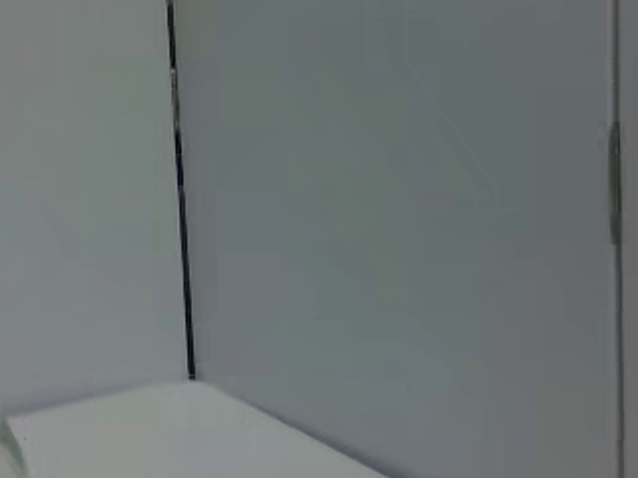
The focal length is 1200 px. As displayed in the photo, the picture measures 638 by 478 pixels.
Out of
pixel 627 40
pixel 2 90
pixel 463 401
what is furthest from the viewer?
pixel 2 90

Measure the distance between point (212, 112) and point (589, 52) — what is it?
0.347 m

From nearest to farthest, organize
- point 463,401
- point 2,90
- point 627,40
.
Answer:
point 627,40 → point 463,401 → point 2,90

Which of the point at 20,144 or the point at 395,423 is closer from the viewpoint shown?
the point at 395,423

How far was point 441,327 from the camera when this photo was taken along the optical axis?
64.8 cm

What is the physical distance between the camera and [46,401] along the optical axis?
2.769ft

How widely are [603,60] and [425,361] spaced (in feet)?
0.684

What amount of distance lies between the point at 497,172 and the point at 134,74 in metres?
0.344

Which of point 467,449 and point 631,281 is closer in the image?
point 631,281

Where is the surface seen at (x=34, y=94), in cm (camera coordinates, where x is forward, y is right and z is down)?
(81.0, -19.2, -9.8)

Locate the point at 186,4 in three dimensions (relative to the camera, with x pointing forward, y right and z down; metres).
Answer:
(0.837, -0.093, -0.165)

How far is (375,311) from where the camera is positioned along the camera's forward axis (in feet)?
2.278

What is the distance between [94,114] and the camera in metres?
0.834

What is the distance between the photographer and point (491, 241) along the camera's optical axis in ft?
1.987

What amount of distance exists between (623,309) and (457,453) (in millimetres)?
150

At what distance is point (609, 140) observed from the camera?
534mm

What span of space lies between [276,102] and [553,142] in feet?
0.789

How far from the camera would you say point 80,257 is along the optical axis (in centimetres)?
84.3

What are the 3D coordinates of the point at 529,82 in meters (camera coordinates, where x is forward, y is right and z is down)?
(0.569, 0.099, -0.074)

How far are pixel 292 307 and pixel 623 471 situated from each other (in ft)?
0.886

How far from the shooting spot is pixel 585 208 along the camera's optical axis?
55.1 centimetres

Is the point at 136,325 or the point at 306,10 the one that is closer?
the point at 306,10

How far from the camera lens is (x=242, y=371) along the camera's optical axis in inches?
32.82
